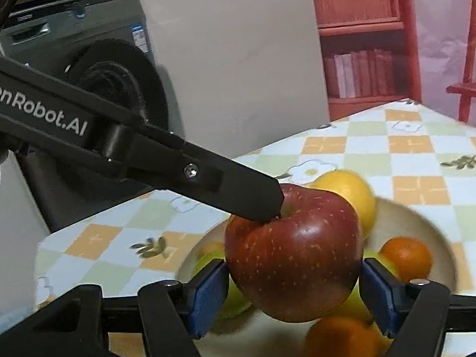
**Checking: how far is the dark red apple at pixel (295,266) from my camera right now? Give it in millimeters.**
120 mm.

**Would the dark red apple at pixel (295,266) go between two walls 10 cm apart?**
Yes.

